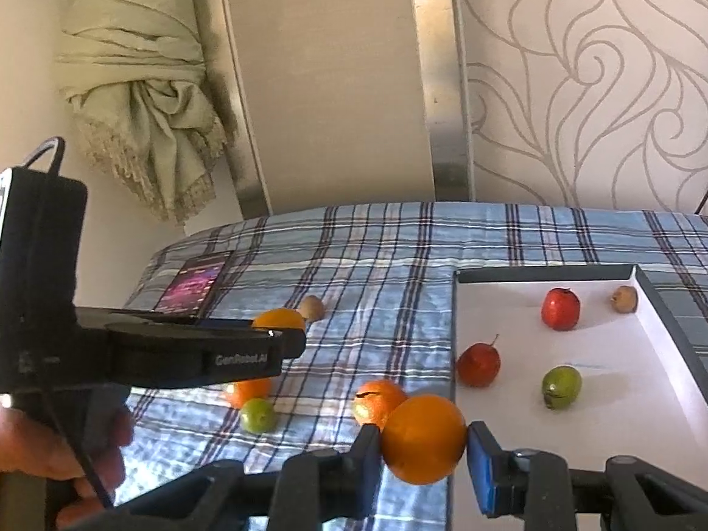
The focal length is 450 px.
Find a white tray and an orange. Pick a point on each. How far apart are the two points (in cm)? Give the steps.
White tray: pixel (648, 400), depth: about 29.7 cm
Orange: pixel (425, 436), depth: about 13.0 cm
Offset in the image plane: about 16.6 cm
Depth offset = 29.7 - 13.0 = 16.7 cm
Straight-line distance = sqrt(offset in the image plane^2 + depth offset^2) = sqrt(16.6^2 + 16.7^2) = 23.5 cm
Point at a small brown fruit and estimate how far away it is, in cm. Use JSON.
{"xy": [624, 299], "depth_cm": 37.6}
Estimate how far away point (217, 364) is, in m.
0.161
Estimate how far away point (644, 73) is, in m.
0.530
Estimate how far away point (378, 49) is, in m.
0.540
